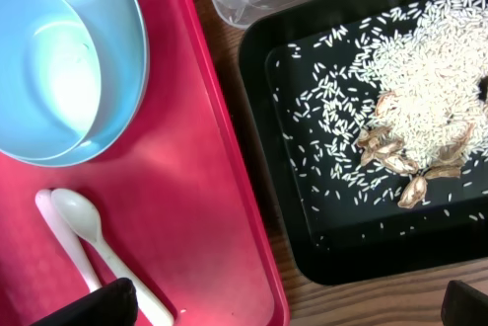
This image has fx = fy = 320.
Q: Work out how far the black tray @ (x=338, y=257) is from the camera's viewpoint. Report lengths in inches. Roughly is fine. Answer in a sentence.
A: That's 10 inches.
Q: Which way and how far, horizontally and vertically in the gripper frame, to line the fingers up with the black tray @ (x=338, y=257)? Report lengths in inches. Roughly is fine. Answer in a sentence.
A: Move 2 inches to the right and 4 inches down.
